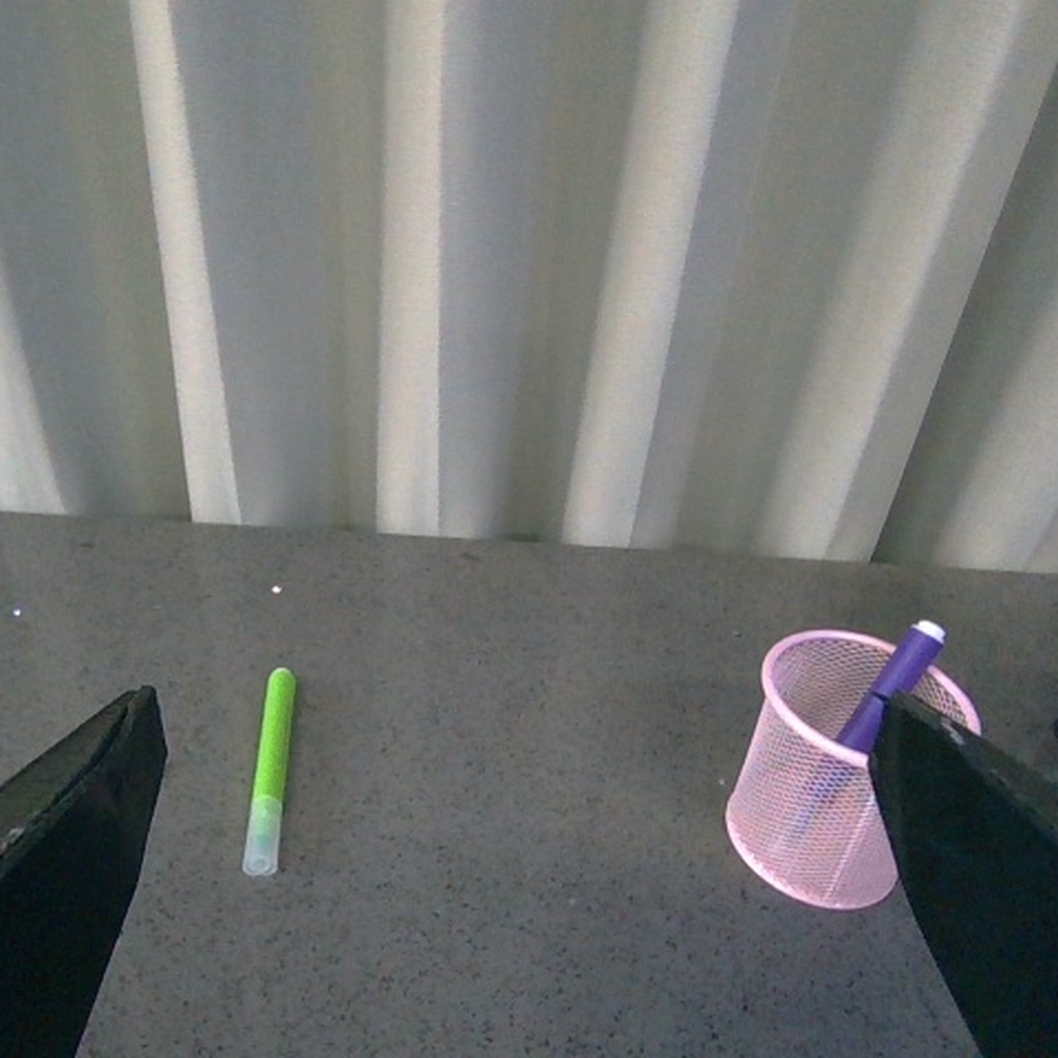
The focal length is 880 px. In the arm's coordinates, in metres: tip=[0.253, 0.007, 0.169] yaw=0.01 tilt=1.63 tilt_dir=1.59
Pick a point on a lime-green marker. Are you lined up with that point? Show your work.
Lime-green marker: at (270, 776)
Spot straight below the gripper: below the image
Offset right in the image ≈ -0.084 m
Offset up in the image ≈ 0.264 m
Image right, in the arm's axes = (cos(yaw), sin(yaw)) = (cos(0.01), sin(0.01)) = (1.000, 0.010)
Image up, in the arm's axes = (-sin(yaw), cos(yaw)) = (-0.010, 1.000)
Move = offset right × image right + offset up × image up = -0.084 × (1.000, 0.010) + 0.264 × (-0.010, 1.000) = (-0.087, 0.263) m
New position = tip + move = (0.253, 0.007) + (-0.087, 0.263) = (0.166, 0.270) m
Distance to move = √((-0.087)² + 0.263²) = 0.277 m
Lined up (within 0.02 m)? 0.277 ≥ 0.02, so no
